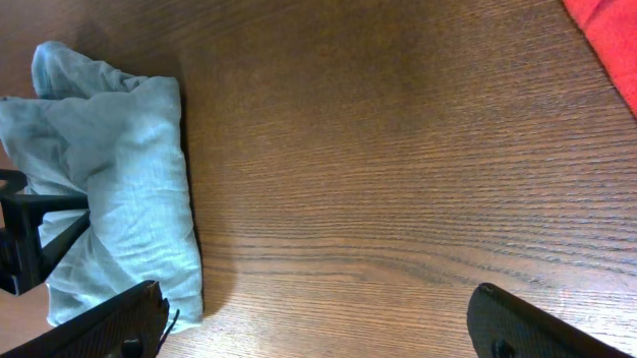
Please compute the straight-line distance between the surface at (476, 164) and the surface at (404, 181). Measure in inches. 1.5 inches
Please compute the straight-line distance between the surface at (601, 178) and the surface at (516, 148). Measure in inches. 1.5 inches
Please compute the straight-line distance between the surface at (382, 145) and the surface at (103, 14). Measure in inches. 10.0 inches
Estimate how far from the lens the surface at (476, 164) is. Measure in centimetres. 17.0 centimetres
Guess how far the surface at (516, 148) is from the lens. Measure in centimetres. 16.2 centimetres
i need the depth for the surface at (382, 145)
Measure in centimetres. 18.9 centimetres
